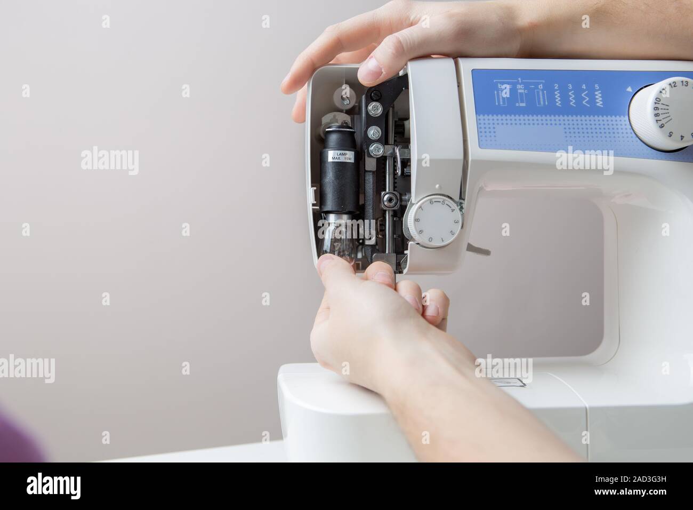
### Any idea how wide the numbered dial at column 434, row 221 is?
3.2 cm

